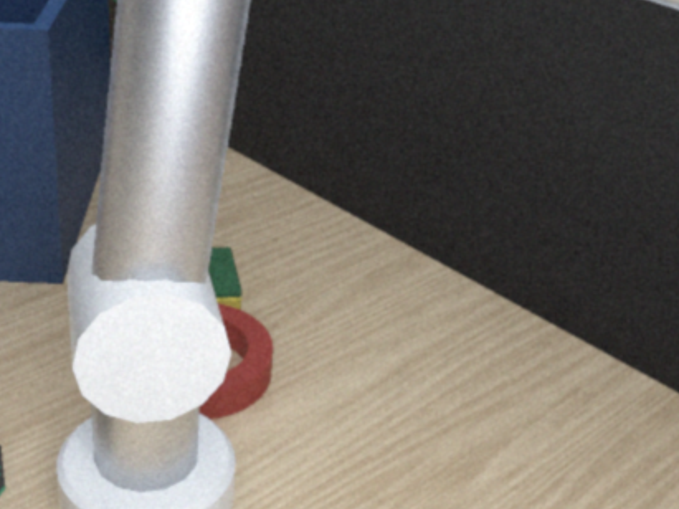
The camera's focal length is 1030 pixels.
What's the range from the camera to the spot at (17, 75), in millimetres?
Around 744 millimeters
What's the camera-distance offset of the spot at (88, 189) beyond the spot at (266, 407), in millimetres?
Around 219 millimeters
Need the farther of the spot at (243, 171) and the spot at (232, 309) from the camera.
The spot at (243, 171)
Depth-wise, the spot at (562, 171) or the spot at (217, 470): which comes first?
The spot at (217, 470)
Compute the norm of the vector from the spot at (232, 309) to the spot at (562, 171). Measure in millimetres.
Around 398 millimeters
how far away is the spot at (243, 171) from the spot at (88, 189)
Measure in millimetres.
Around 170 millimeters
